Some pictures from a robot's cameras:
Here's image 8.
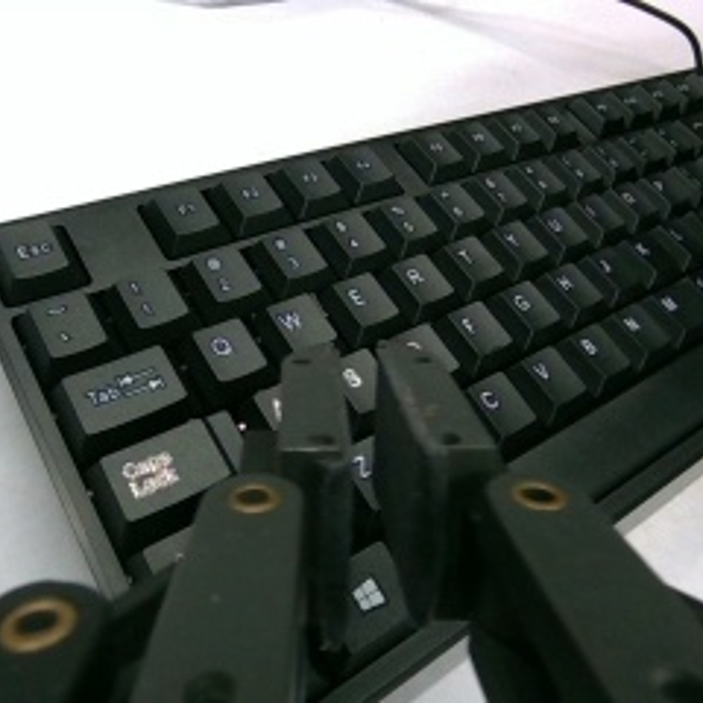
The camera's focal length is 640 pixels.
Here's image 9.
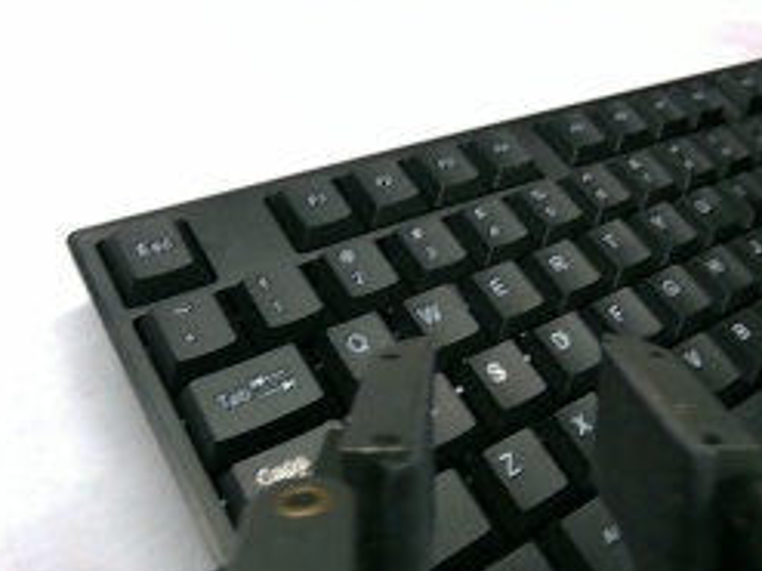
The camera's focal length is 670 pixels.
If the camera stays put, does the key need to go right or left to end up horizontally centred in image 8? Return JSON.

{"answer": "right"}

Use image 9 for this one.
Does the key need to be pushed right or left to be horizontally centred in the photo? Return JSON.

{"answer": "right"}

